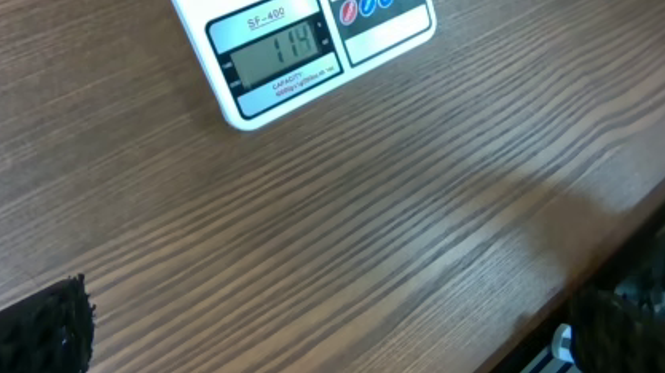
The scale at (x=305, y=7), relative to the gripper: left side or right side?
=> Left.
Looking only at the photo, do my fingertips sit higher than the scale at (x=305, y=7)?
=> No.
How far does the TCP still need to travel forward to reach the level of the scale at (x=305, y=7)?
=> About 0.214m.
